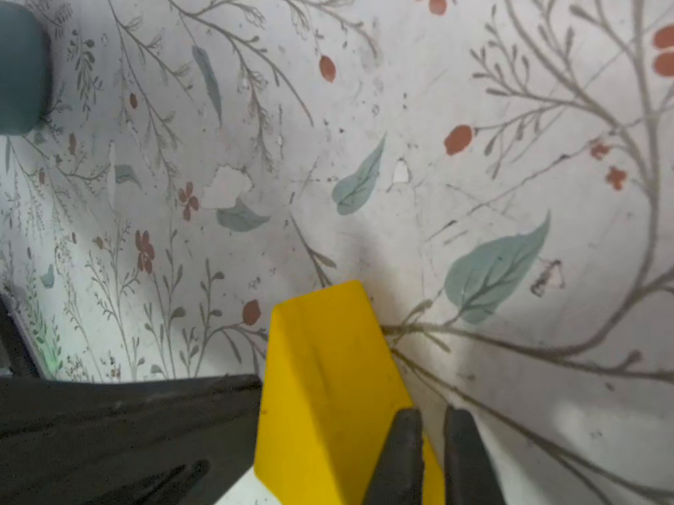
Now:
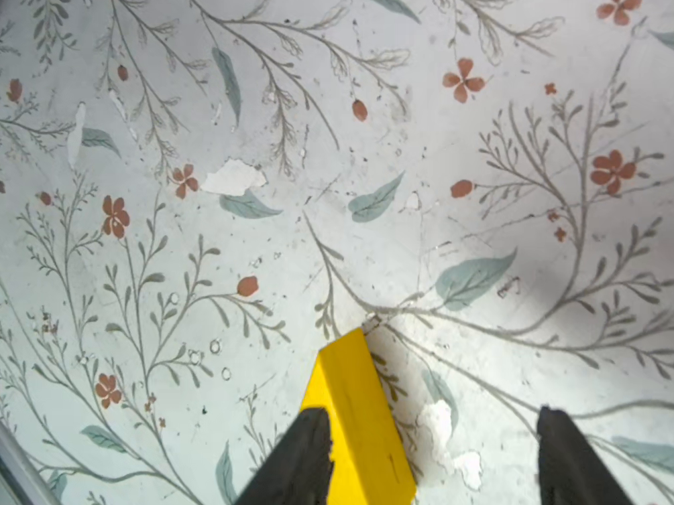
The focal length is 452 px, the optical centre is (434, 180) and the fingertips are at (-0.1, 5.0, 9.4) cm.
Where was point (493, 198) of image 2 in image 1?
[503, 143]
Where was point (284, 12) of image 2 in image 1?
out of view
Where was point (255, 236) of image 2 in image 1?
[251, 252]
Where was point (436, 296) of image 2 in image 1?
[448, 303]
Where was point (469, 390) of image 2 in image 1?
[513, 445]
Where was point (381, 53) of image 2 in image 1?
out of view
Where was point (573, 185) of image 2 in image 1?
[624, 90]
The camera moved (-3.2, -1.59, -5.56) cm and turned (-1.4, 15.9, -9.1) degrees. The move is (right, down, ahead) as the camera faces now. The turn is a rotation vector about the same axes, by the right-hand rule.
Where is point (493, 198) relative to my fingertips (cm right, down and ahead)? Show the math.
In image 1: (503, 143)
Lens distortion: small
Without the rotation = (503, 143) rotated by (1.4, -15.9, 9.1) degrees = (383, 133)
Parallax in x = 383 − 493 = -110 px
Pixels from centre = 383 − 434 = -51 px
Depth = (focal length × move right − pixels from centre × move ahead) ÷ parallax = (452 × (-3.2) − (-51) × (-5.56)) ÷ (-110) = (-1446.4 − 283.56) ÷ (-110) = -1729.96 ÷ (-110) = 15.7 cm
Right of the camera = (x − centre x) × depth ÷ focal length = (493 − 434) × 15.7 ÷ 452 = 2.0 cm
Down from the camera = (y − centre y) × depth ÷ focal length = (198 − 180) × 15.7 ÷ 452 = 0.6 cm
From the fingertips = (right, down, depth) − fingertips = (2.0, 0.6, 15.7) − (-0.1, 5.0, 9.4) = (2.1, -4.4, 6.3) cm
Would closing now pinch that exact spot? no
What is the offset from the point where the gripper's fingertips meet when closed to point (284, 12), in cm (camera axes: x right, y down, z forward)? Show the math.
In image 1: out of view, so can't triangulate
Estimated depth ≈ 18.6 cm
Right of the camera ≈ -6.2 cm
Down from the camera ≈ -6.5 cm
From the fingertips = (right, down, depth) − fingertips = (-6.2, -6.5, 18.6) − (-0.1, 5.0, 9.4) = (-6.1, -11.5, 9.2) cm
Would closing now pinch that exact spot? no
